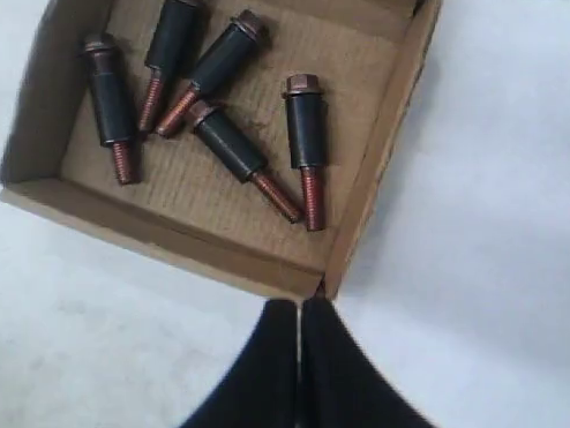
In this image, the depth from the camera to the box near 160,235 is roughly 290 millimetres.
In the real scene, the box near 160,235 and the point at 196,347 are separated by 67 millimetres, point to point.
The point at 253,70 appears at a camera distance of 305 millimetres.
